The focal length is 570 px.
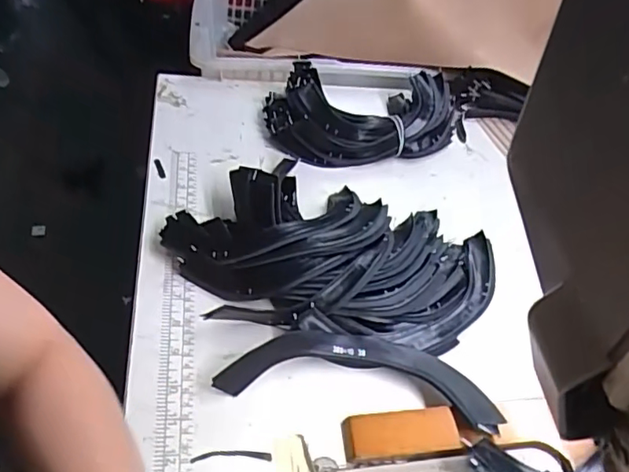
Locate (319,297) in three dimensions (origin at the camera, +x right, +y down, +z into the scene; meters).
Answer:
(0.004, 0.048, 0.448)

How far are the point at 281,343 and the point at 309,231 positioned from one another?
9.6 centimetres

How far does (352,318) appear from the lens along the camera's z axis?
45.3 cm

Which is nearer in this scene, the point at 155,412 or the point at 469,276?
the point at 155,412

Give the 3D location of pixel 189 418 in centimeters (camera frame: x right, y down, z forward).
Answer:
(-8.7, 12.8, 40.1)

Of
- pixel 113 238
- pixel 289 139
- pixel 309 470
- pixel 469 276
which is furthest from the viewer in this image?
pixel 113 238

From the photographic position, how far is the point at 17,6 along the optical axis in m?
1.79

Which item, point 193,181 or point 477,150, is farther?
point 477,150

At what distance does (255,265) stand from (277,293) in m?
0.03

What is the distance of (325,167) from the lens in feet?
1.91

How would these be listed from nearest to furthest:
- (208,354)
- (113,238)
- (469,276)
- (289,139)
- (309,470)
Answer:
1. (309,470)
2. (208,354)
3. (469,276)
4. (289,139)
5. (113,238)

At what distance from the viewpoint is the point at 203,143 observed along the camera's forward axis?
0.56 m

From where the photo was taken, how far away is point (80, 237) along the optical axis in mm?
1594

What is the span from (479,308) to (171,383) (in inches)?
9.86

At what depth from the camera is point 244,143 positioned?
59.5 centimetres

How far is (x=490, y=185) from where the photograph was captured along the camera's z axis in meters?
0.59

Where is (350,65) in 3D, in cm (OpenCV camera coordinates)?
(4.0, -19.1, 64.2)

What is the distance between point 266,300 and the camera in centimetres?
45.7

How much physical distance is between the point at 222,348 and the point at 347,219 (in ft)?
0.49

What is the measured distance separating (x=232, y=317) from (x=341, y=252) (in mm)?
101

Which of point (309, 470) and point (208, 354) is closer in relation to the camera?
point (309, 470)

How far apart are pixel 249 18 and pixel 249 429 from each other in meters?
0.64

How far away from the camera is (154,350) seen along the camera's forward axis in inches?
16.94
